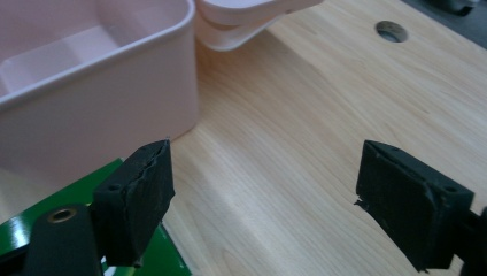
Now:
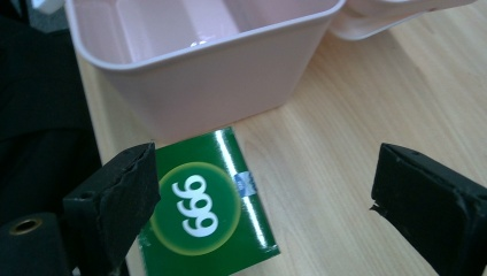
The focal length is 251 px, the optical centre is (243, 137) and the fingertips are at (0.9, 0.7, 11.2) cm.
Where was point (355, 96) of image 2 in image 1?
[262, 101]
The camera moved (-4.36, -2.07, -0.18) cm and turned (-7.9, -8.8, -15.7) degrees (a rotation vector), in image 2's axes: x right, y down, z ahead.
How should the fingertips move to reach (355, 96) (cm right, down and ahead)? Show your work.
Same point in image 1: (262, 101)
Lens distortion: small
Corrected for the turn = (262, 101) rotated by (7.9, 8.8, 15.7) degrees = (317, 76)
Parallax in x = 317 - 355 = -38 px
Pixels from centre = 317 - 243 = 74 px
Depth = (focal length · move right - pixels from centre · move ahead) / parallax = (251 · (-4.36) - 74 · (-0.18)) / (-38) = (-1094.36 - (-13.32)) / (-38) = -1081.04 / (-38) = 28.4 cm
Right of the camera ≈ 12.8 cm
Down from the camera ≈ -4.8 cm
Offset = (right, down, depth) - fingertips = (12.8, -4.8, 28.4) - (0.9, 0.7, 11.2) = (11.9, -5.5, 17.2) cm
Between the fingers? no
